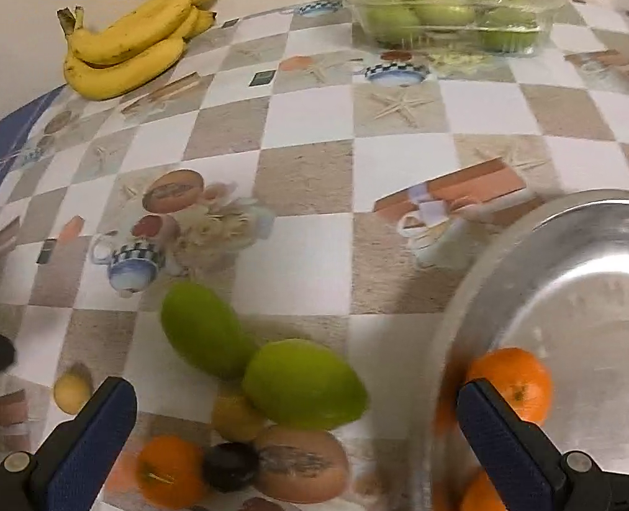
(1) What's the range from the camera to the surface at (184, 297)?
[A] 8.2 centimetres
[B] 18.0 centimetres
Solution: B
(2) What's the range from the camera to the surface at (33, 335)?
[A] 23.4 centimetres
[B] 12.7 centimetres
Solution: A
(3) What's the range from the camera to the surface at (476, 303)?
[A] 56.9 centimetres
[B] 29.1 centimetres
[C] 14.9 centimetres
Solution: C
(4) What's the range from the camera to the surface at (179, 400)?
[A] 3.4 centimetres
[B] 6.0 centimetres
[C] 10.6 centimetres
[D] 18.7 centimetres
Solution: D
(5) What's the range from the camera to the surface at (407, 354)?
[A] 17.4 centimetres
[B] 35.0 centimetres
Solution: A
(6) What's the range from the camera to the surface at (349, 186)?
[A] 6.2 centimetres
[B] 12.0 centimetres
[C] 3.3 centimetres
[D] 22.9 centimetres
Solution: D
